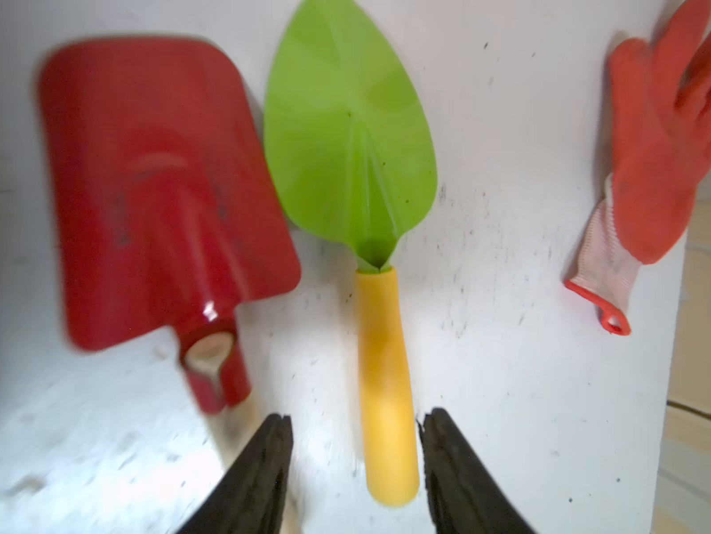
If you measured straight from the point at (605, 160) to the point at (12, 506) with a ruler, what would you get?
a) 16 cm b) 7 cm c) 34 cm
c)
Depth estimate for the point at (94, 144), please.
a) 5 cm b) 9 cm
b)
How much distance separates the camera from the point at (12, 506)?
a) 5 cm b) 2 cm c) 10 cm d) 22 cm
c)
